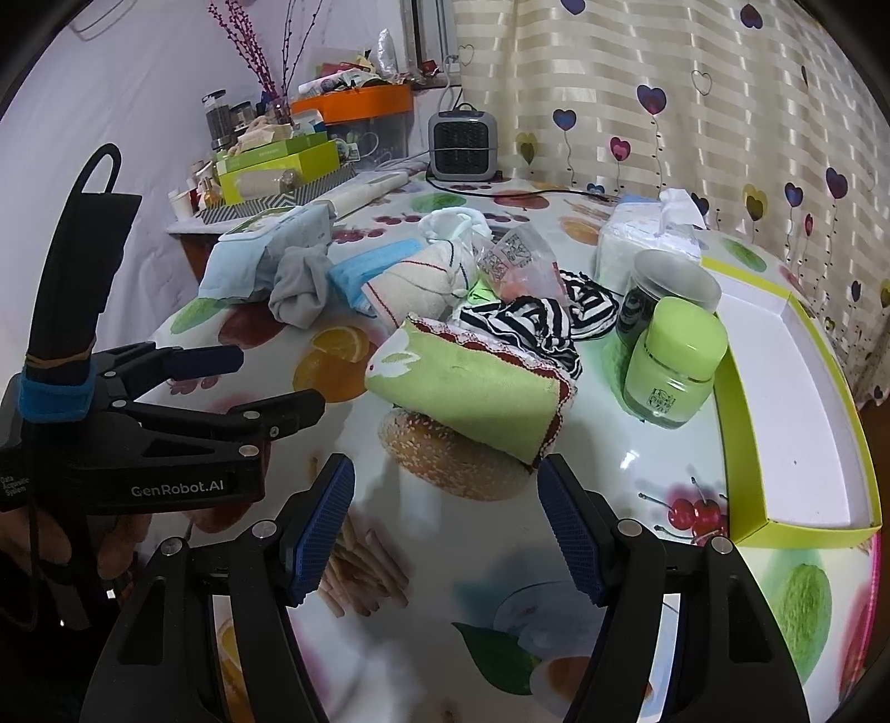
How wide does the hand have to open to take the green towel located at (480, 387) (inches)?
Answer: 2.0
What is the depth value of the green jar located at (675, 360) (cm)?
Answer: 14.4
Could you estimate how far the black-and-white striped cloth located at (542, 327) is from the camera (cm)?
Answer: 18.5
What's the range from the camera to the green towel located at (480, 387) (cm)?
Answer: 16.5
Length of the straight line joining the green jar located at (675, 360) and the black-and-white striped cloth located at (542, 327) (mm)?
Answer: 76
